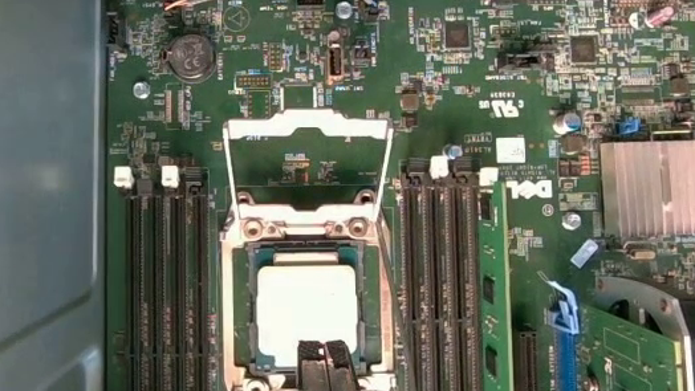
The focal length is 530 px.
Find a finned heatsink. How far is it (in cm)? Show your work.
Position in the image: (659, 186)
Opposite edges: (657, 142), (660, 236)
Size in pixels = sqrt((660 - 657)^2 + (236 - 142)^2) = 94 px
Physical size ≈ 4.1 cm
Depth = focal length * physical size / size in pixels = 530 * 4.1 / 94 = 23.1 cm
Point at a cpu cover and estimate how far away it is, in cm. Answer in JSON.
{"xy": [311, 119], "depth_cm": 23.6}
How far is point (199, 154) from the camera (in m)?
0.24
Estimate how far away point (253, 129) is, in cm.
23.4
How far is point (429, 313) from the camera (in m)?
0.23
